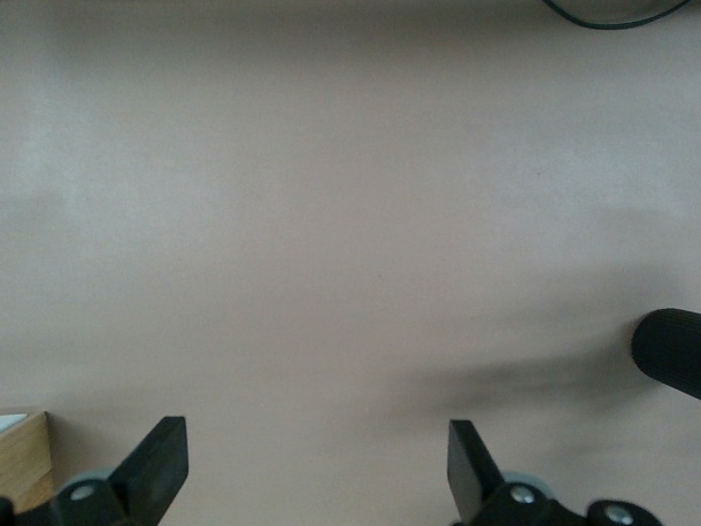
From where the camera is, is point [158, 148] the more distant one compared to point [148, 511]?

Yes.

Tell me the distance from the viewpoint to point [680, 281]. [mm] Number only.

570

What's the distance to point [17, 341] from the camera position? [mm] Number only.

541

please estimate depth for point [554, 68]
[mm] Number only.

550

